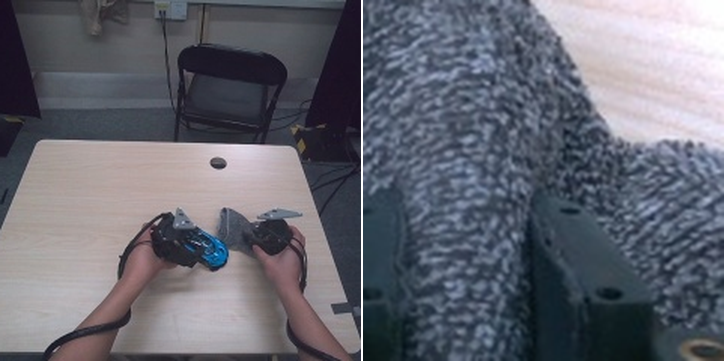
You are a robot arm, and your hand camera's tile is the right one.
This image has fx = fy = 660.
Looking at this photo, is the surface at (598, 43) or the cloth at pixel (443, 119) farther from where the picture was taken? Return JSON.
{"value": "surface at (598, 43)"}

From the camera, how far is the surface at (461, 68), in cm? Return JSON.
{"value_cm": 8.6}

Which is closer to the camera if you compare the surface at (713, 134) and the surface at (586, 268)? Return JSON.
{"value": "surface at (586, 268)"}

